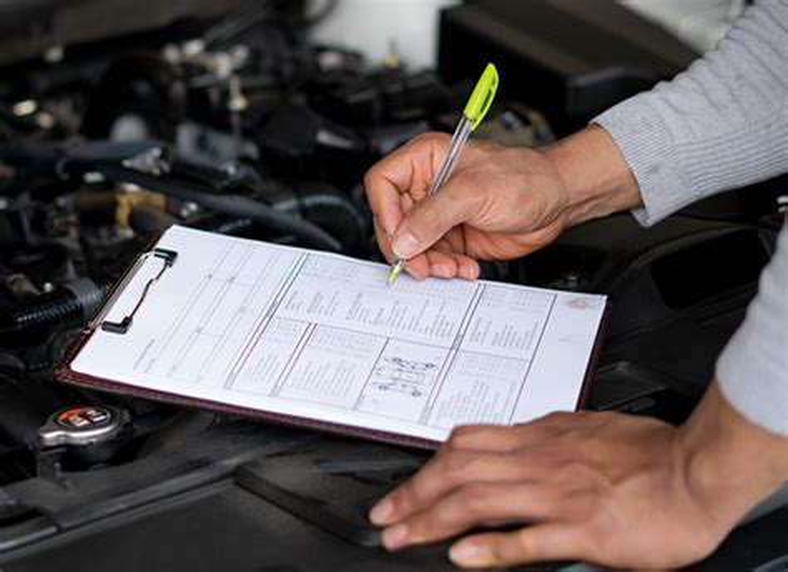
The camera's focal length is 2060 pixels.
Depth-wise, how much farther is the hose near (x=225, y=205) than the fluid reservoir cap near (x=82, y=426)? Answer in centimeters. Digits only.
24
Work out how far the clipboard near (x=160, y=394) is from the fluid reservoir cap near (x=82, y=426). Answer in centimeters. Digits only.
5
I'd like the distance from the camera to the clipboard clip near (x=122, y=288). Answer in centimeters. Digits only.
119
